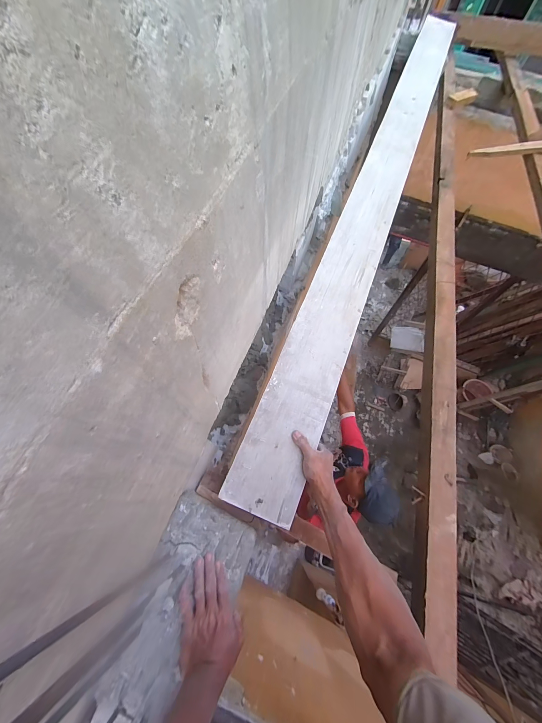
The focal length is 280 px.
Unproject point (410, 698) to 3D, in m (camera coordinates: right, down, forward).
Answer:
(0.130, 0.314, 0.260)

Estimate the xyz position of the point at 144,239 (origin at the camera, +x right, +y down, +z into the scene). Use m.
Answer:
(-0.088, -0.085, 0.195)

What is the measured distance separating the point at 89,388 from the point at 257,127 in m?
0.306

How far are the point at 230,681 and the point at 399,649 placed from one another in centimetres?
66.5

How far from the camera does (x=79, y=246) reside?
15.5 cm

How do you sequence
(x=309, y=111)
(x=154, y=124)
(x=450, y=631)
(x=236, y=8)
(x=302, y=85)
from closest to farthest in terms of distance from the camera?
(x=154, y=124), (x=236, y=8), (x=302, y=85), (x=309, y=111), (x=450, y=631)

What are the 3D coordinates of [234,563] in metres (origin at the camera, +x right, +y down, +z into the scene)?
(-0.067, 0.370, 0.511)

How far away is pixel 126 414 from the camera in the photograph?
0.795ft

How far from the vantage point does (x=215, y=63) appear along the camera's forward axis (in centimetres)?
21.3

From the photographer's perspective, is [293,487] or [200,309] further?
[293,487]

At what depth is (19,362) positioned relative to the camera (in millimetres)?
142

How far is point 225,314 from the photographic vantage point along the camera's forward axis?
397mm

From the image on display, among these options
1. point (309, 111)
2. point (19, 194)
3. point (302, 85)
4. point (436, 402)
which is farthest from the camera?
point (436, 402)

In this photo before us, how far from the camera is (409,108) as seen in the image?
1089mm

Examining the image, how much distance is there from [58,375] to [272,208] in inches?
15.32

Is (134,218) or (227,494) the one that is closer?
(134,218)

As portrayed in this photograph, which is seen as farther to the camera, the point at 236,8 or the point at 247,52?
the point at 247,52

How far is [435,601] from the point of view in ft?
1.746

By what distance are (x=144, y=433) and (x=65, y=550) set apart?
0.106m

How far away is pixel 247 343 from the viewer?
0.599 m

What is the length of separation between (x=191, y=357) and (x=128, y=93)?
23.0 cm

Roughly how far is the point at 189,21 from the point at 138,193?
11.6 cm

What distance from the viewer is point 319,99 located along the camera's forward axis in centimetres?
48.0
